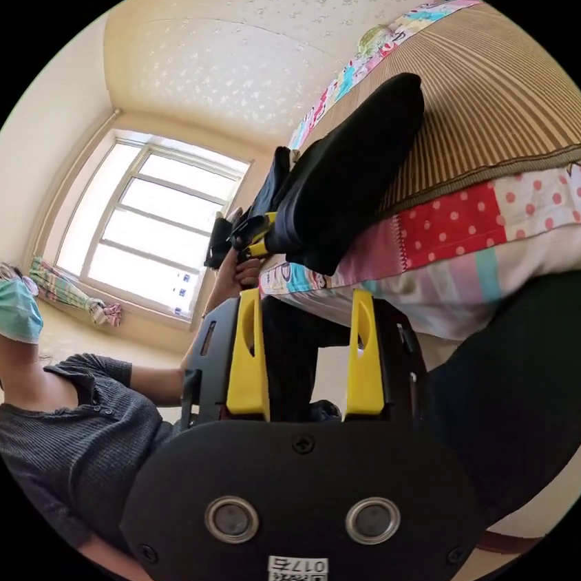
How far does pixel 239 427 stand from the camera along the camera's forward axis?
0.154 ft

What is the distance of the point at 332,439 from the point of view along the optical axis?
0.141 feet

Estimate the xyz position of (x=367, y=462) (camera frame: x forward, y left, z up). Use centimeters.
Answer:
(3.6, -2.0, -4.6)

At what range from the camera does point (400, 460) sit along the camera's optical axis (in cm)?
3.4

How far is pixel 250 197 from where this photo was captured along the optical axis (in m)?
2.528

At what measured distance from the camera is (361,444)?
4.0 cm

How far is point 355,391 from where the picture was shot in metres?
0.062

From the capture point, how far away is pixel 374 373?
2.64 inches

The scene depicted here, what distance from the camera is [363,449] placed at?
39 millimetres

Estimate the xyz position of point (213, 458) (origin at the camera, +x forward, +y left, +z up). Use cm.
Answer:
(3.8, 2.2, -4.6)

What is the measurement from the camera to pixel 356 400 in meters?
0.059
